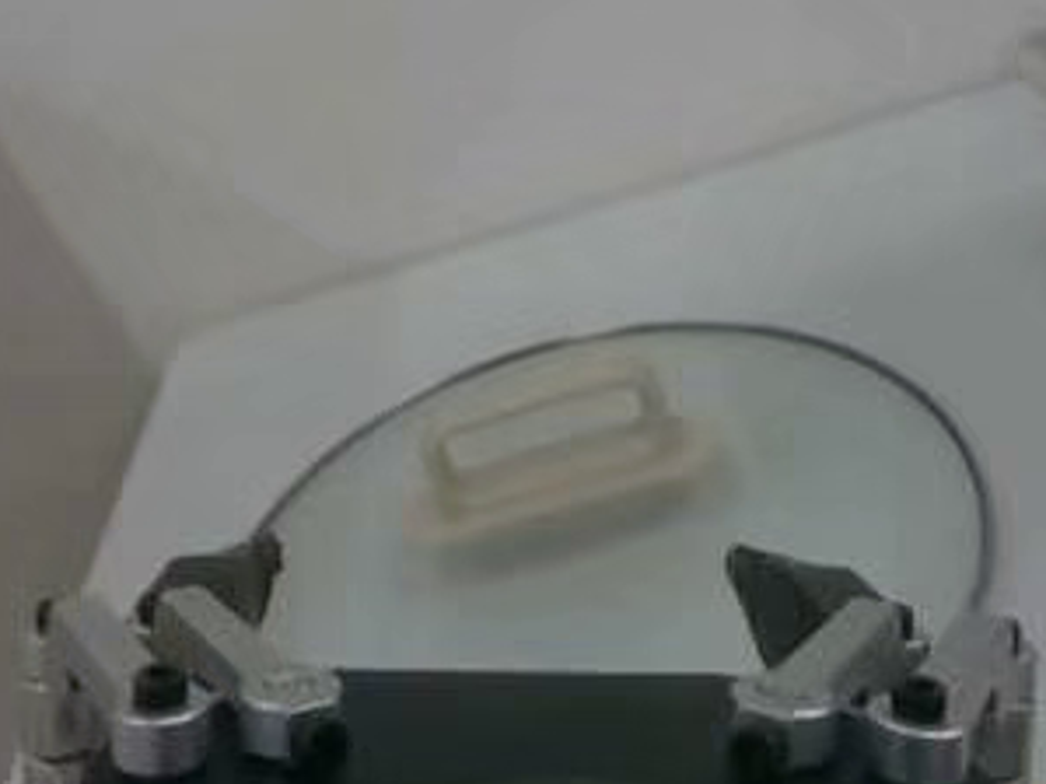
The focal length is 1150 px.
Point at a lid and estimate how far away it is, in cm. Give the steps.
Pixel: (509, 533)
Edges: (285, 498), (984, 498)
Size in pixels = 984 - 285 = 699 px
Actual size ≈ 27.6 cm
Distance = focal length × actual size / size in pixels = 1150 × 27.6 / 699 = 45.4 cm
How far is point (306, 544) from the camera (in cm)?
46.6
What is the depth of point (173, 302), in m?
0.699
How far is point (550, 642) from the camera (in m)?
0.377
